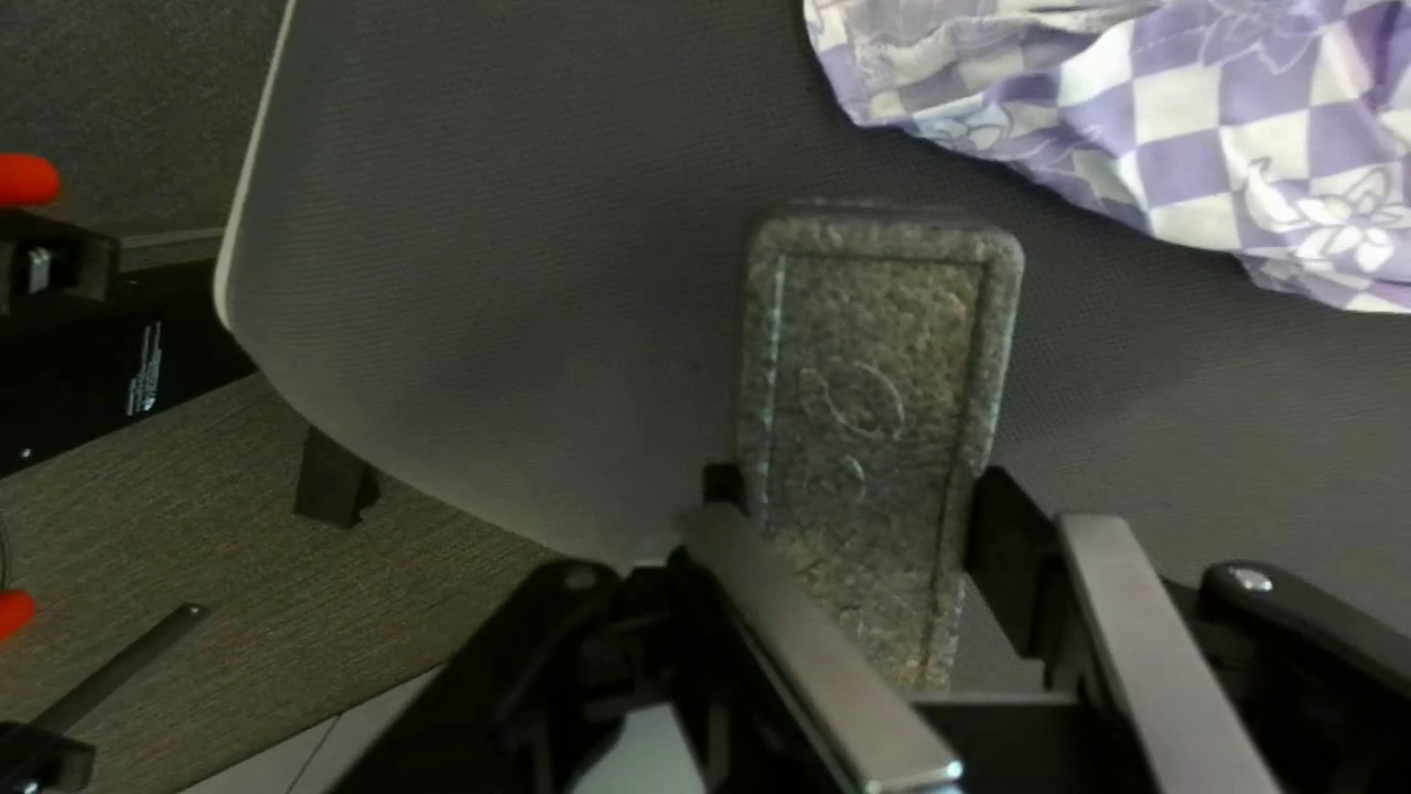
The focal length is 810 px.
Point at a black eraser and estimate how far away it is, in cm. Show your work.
Position in the image: (881, 376)
Edge pixels: (734, 421), (986, 465)
Size in the image = √((986 − 734)² + (465 − 421)²) = 256 px
Actual size ≈ 5.1 cm
Distance = focal length × actual size / size in the image = 810 × 5.1 / 256 = 16.1 cm
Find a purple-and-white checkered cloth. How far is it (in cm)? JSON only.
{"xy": [1169, 132], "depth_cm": 16.6}
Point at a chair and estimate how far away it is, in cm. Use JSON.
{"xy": [462, 277], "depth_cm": 20.8}
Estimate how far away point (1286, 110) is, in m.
0.160
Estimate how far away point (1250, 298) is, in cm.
20.4
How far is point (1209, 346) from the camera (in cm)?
20.9
